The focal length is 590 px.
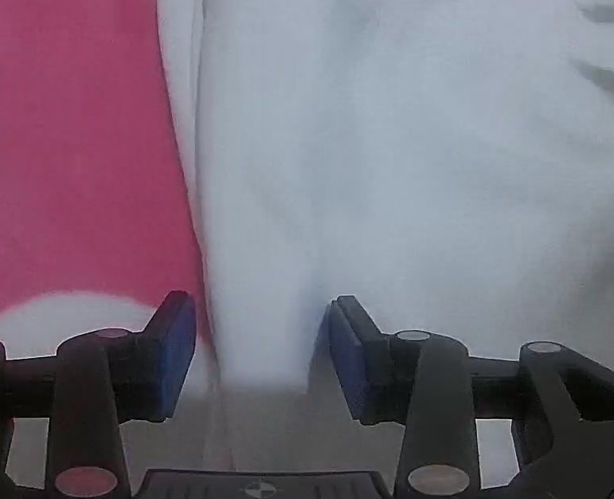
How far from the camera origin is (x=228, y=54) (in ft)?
0.624

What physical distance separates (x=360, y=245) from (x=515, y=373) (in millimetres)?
101

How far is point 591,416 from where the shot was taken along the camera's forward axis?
0.271 ft

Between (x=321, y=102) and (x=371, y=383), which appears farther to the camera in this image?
(x=321, y=102)

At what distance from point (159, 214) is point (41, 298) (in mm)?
50

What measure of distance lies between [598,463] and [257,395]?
0.350 ft

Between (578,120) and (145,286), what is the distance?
0.630ft

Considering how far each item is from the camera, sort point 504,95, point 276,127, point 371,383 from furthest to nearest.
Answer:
point 504,95, point 276,127, point 371,383

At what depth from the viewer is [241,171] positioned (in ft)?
0.590

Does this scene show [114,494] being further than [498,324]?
No

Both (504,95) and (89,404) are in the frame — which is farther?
(504,95)

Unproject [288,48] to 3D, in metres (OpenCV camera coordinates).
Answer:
(-0.006, -0.068, 0.193)

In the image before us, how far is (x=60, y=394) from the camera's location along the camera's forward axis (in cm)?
7.8

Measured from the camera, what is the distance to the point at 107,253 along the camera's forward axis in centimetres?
19.1

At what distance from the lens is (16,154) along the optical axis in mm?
192

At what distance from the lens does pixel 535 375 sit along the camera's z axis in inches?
3.38

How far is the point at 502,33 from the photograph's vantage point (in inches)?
9.57

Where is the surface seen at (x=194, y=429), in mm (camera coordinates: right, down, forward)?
(-31, 51, 160)

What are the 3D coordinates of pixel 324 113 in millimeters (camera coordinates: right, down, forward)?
(6, -44, 191)

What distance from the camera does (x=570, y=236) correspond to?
215mm

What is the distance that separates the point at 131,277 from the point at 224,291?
42mm

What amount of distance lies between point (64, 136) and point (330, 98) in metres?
0.096

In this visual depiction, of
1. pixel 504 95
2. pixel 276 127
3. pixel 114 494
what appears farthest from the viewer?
pixel 504 95
